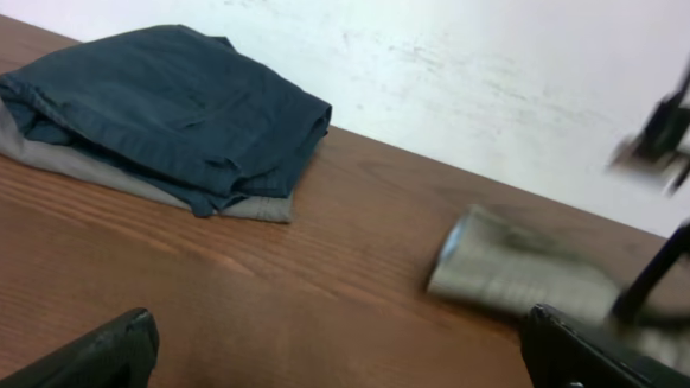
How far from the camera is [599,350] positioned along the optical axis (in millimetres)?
70

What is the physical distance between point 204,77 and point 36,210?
0.674ft

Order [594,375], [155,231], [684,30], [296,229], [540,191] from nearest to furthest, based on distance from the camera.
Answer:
[594,375], [155,231], [296,229], [684,30], [540,191]

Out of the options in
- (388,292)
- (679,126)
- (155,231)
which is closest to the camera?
(679,126)

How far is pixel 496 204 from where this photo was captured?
1.874ft

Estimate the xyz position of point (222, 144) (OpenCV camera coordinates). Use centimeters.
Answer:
(-11.6, -4.7, 36.3)

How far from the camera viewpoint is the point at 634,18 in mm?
501

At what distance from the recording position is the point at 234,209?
1.187 feet

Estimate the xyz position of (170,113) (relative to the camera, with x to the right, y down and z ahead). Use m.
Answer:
(-0.165, -0.076, 0.360)

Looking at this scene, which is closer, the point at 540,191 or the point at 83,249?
the point at 83,249

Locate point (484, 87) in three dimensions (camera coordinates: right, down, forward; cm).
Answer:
(20.3, -15.5, 56.0)

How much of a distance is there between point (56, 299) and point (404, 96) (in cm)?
48.0

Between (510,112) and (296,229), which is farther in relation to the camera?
(510,112)

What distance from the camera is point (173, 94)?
1.247ft

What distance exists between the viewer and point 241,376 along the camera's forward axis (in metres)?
0.245

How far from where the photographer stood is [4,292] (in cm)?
23.7

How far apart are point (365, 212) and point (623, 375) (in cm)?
38.0

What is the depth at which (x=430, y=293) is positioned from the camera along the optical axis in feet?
1.208

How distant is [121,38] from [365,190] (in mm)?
325

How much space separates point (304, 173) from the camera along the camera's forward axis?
46.6 cm

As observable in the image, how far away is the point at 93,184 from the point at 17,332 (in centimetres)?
15.0

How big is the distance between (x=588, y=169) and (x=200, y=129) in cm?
58.7
